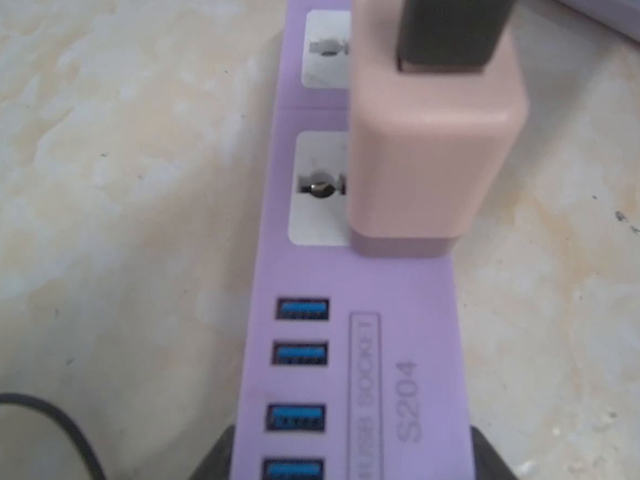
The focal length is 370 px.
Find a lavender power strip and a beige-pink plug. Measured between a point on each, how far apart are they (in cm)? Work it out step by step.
Lavender power strip: pixel (351, 446), depth ≈ 7.0 cm
Beige-pink plug: pixel (435, 121), depth ≈ 5.4 cm
Offset across the image ≈ 5.5 cm
Depth offset = 7.0 − 5.4 = 1.6 cm
Total distance = √(offset across the image² + depth offset²) = √(5.5² + 1.6²) = 5.7 cm
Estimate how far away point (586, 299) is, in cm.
11.0
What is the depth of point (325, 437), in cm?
7.0
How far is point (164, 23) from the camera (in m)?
0.155
